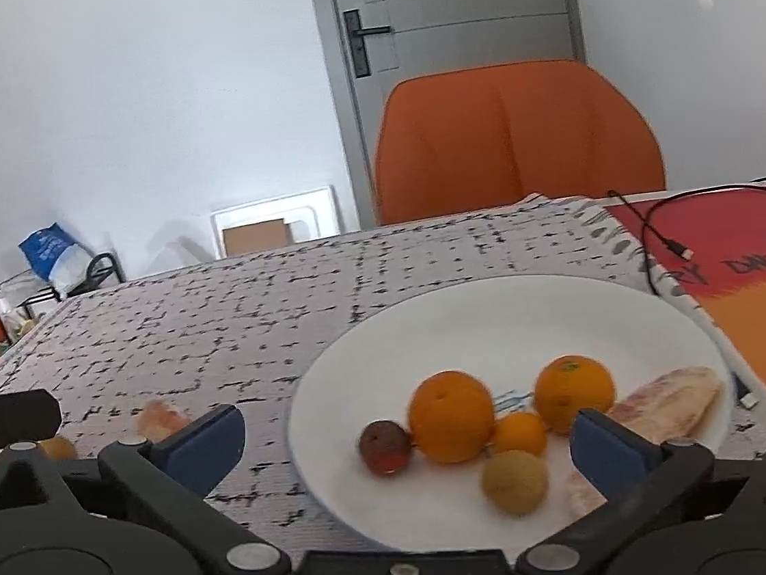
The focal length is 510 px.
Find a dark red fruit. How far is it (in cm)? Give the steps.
Pixel: (385, 446)
Edge pixels: (357, 448), (412, 448)
Span in pixels = 412 - 357 = 55 px
Actual span ≈ 2.4 cm
Distance = focal length × actual span / span in pixels = 510 × 2.4 / 55 = 22.3 cm
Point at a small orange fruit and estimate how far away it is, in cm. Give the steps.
Pixel: (519, 433)
Edge pixels: (494, 430), (547, 435)
Span in pixels = √((547 - 494)² + (435 - 430)²) = 53 px
Actual span ≈ 2.3 cm
Distance = focal length × actual span / span in pixels = 510 × 2.3 / 53 = 22.1 cm
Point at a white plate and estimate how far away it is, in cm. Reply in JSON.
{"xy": [498, 315], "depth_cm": 30.5}
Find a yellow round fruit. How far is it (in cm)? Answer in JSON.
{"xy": [514, 481], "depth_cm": 18.6}
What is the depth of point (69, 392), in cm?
34.5
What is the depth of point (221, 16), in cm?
150.0
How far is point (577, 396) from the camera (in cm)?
21.4
